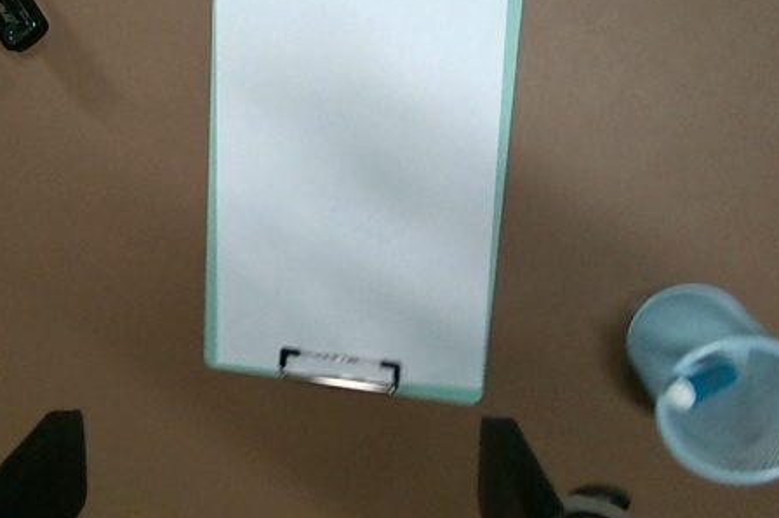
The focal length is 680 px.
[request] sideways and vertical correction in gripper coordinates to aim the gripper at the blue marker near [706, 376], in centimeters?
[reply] 25.6 centimeters right and 9.3 centimeters down
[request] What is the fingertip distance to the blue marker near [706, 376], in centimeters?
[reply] approx 37.5 centimeters
